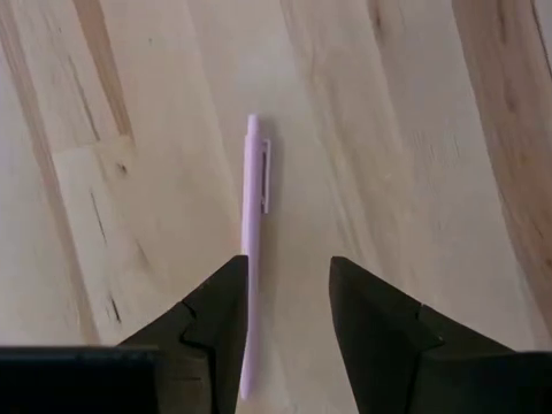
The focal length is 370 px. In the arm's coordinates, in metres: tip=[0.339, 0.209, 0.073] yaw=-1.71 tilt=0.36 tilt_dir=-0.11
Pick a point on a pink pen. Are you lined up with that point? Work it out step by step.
Pink pen: at (253, 240)
Where the gripper would land: (283, 249)
Offset right in the picture ≈ -0.016 m
Offset up in the picture ≈ 0.005 m
Picture right, in the arm's axes = (cos(yaw), sin(yaw)) = (cos(-1.71), sin(-1.71)) = (-0.139, -0.990)
Picture up, in the arm's axes = (-sin(yaw), cos(yaw)) = (0.990, -0.139)
Move = offset right × picture right + offset up × picture up = -0.016 × (-0.139, -0.990) + 0.005 × (0.990, -0.139) = (0.007, 0.015) m
Goal = tip + move = (0.339, 0.209) + (0.007, 0.015) = (0.346, 0.224) m
Length of the move = √(0.007² + 0.015²) = 0.017 m
Lined up (within 0.02 m)? 0.017 < 0.02, so yes
